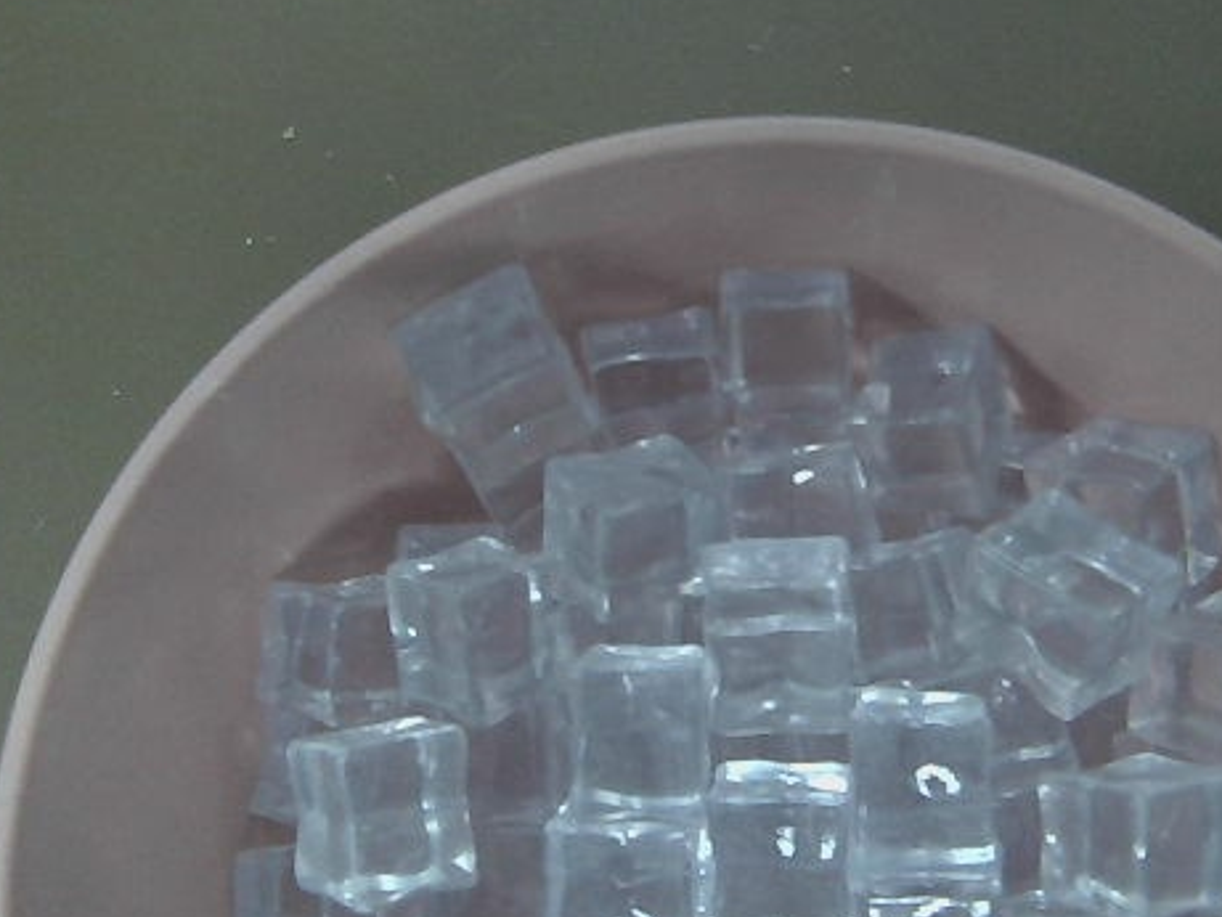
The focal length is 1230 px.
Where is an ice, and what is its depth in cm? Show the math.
Pixel: (380, 791)
Edges: (374, 724), (387, 903)
Span in the image = √((387 - 374)² + (903 - 724)²) = 179 px
Real span ≈ 2.7 cm
Distance from the camera = focal length · real span / span in the image = 1230 · 2.7 / 179 = 18.6 cm
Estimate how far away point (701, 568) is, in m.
0.190
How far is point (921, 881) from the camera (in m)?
0.183
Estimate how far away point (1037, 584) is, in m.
0.185
